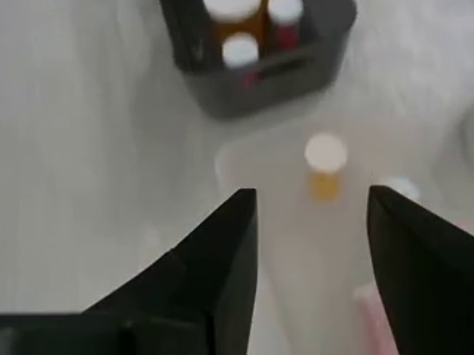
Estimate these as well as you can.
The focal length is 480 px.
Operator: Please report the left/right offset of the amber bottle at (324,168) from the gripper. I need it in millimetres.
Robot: 19 millimetres right.
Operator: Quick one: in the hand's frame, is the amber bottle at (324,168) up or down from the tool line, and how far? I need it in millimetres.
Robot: 73 millimetres down.
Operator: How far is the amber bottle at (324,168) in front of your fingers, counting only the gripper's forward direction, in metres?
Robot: 0.18 metres.
